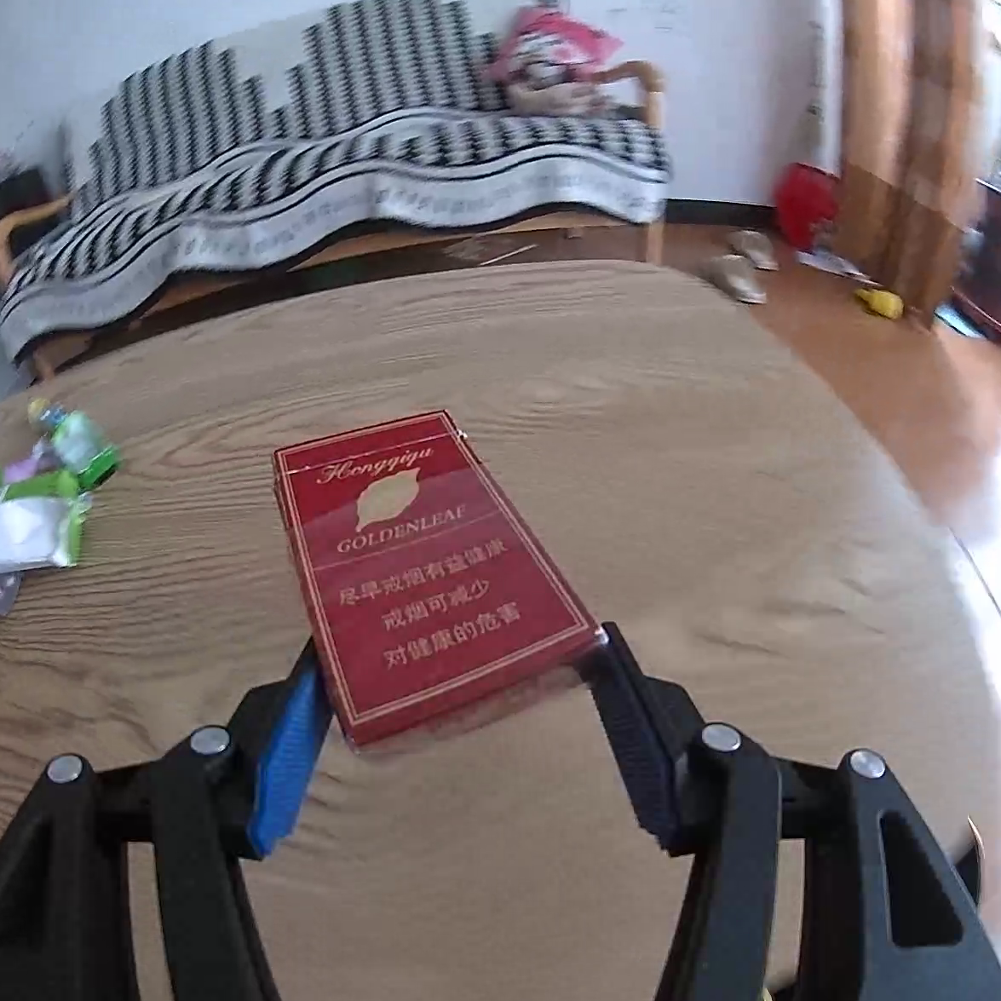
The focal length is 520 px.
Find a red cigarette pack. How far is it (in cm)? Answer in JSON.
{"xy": [430, 575], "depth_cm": 11.2}
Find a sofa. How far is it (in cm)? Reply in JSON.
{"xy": [336, 149], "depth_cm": 90.4}
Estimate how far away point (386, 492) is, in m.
0.131
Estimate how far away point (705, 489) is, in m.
0.249
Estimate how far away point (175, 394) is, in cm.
36.3
